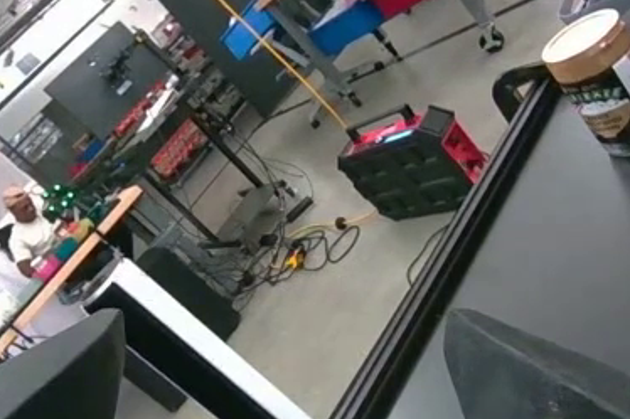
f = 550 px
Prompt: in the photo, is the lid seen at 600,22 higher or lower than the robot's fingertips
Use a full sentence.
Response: In the photo, the lid seen at 600,22 appears higher than the robot's fingertips.

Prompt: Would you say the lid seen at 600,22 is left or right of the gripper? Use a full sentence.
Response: In the photo, the lid seen at 600,22 is found to the right of the gripper.

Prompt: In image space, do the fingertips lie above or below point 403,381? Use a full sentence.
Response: In the photo, the fingertips are above point 403,381.

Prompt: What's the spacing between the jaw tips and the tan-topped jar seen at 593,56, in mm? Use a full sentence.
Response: Measured at the fingertips, my distance to the tan-topped jar seen at 593,56 is 428 mm.

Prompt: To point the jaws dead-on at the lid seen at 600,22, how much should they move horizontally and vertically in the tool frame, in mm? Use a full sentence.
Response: The gripper should go 261 mm to the right and 67 mm up.

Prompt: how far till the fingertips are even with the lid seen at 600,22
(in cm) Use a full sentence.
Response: The fingertips would come level with the lid seen at 600,22 after a forward move of 34.1 cm.

